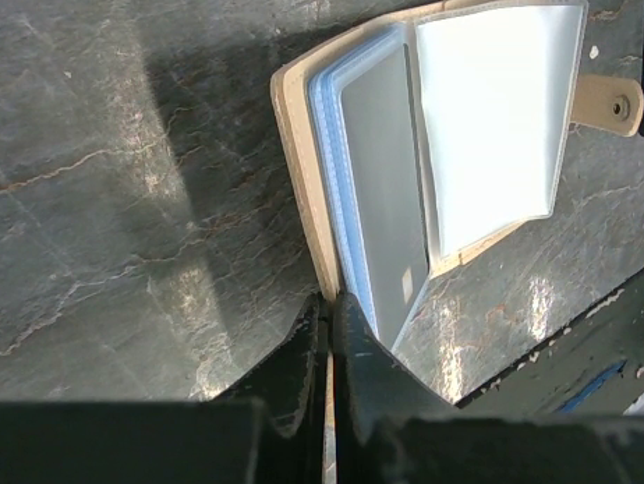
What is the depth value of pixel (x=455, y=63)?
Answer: Approximately 17.6 cm
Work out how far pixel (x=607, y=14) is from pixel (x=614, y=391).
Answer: Approximately 25.6 cm
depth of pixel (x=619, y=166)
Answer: Approximately 29.9 cm
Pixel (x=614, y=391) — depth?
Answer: Approximately 37.5 cm
